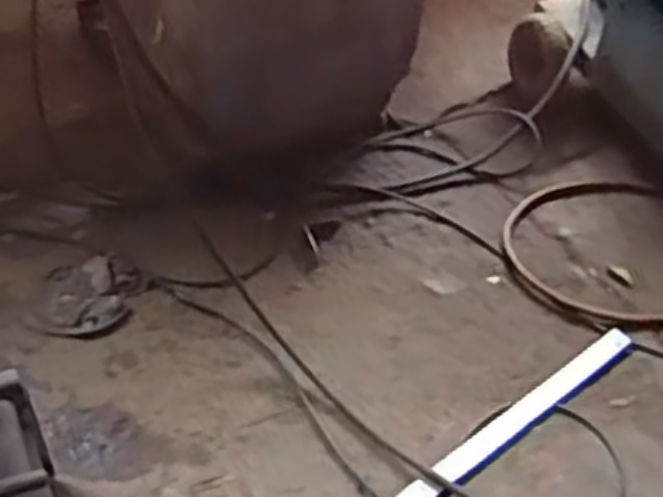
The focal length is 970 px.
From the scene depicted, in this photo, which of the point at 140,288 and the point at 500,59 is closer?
the point at 140,288

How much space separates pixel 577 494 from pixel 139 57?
2.646ft

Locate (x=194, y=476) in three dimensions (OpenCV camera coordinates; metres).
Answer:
(-0.163, 0.270, 1.132)

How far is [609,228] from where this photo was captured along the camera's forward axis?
57.50 inches

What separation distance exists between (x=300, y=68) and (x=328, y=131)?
12.3cm

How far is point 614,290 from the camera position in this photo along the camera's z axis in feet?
4.539

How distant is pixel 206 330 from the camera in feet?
4.194

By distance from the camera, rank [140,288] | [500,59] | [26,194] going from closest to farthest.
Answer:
1. [140,288]
2. [26,194]
3. [500,59]

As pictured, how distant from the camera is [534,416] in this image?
4.001ft

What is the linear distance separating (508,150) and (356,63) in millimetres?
298

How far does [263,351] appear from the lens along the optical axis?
49.41 inches

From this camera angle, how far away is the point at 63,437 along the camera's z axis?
45.72 inches

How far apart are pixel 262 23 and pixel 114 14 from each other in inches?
7.91

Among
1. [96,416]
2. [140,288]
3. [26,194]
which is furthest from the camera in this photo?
[26,194]

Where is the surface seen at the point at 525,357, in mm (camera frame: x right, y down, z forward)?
(254, 144, 1282)

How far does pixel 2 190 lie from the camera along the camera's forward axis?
4.763ft

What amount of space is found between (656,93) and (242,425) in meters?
0.786

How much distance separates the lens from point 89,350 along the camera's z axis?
4.110 ft

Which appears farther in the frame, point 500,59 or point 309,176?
point 500,59

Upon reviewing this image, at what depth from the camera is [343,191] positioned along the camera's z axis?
1477mm

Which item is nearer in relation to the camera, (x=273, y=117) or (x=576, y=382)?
(x=576, y=382)

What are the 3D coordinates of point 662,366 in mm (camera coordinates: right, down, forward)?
(430, 155, 1279)

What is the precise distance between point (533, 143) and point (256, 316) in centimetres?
55.8
